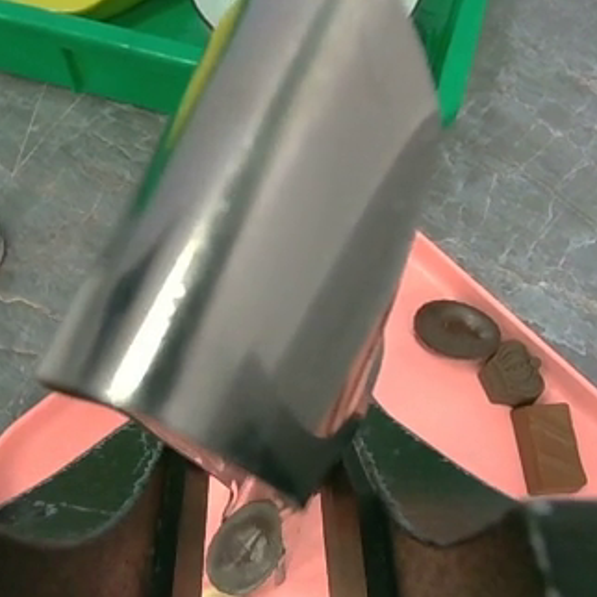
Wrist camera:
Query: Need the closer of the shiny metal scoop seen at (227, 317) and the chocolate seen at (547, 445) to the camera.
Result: the shiny metal scoop
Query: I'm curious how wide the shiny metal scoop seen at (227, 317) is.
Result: 0.040 m
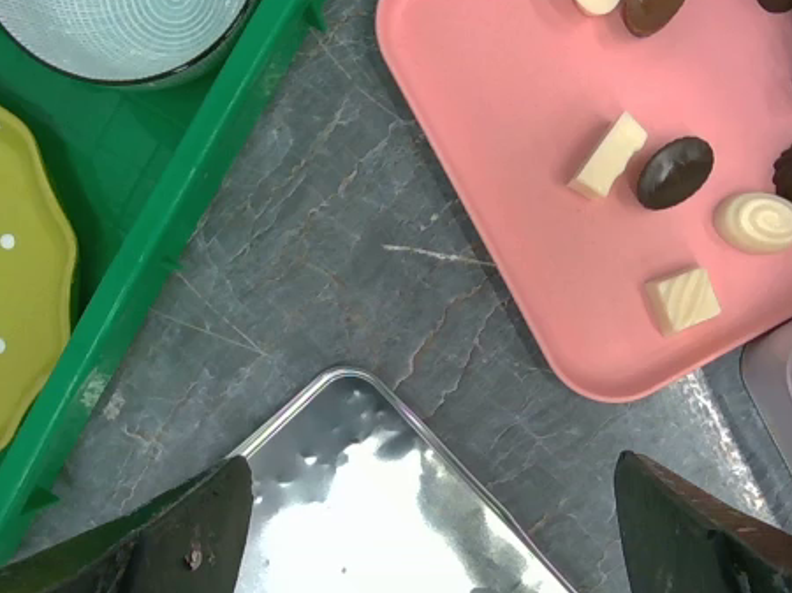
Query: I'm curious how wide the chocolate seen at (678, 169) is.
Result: 0.024 m
